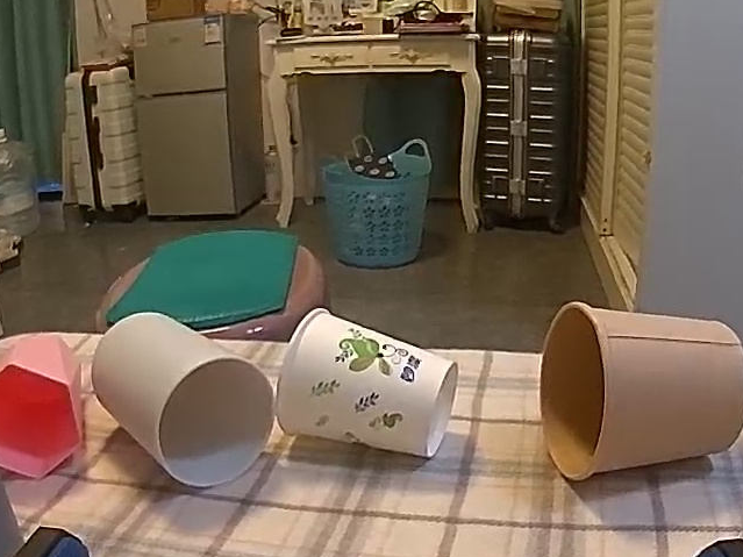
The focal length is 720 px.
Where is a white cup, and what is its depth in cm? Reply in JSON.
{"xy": [351, 380], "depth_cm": 36.6}
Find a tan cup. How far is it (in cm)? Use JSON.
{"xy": [636, 391], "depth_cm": 32.1}
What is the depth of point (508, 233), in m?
2.579
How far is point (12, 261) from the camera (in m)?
2.422
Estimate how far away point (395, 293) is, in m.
2.069
